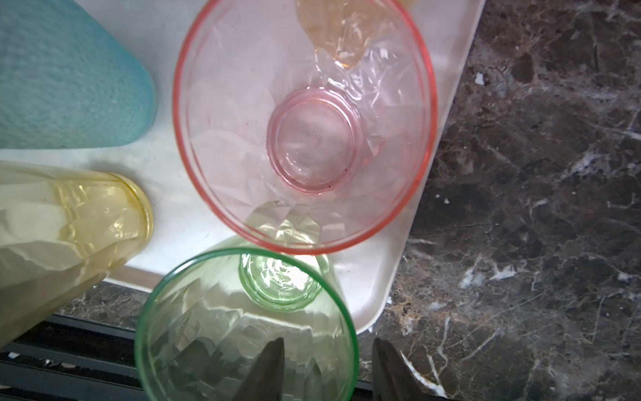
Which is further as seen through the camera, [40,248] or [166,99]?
[166,99]

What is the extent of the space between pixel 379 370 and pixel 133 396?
232 mm

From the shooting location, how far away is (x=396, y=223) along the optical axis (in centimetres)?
17.3

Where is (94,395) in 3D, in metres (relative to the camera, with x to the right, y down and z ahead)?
(-0.184, 0.148, 0.196)

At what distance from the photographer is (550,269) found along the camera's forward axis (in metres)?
0.18

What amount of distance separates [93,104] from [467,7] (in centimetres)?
21.1

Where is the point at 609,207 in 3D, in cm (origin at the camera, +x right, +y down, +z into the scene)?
(21.5, 0.4, 17.8)

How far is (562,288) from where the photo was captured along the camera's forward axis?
18.6cm

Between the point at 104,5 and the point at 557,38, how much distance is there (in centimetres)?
28.8

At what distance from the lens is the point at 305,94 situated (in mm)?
164

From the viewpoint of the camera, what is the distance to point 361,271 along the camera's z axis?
7.08 inches

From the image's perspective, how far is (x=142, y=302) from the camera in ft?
0.62

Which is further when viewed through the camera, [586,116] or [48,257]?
[586,116]

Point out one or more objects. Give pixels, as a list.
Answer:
- green glass (206, 347)
- pink glass (301, 119)

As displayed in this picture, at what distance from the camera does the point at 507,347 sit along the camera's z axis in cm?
19.2

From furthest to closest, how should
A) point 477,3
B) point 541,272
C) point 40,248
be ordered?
point 541,272, point 477,3, point 40,248

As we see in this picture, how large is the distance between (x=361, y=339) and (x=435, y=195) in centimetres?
12.0

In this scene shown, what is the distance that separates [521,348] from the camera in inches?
7.58
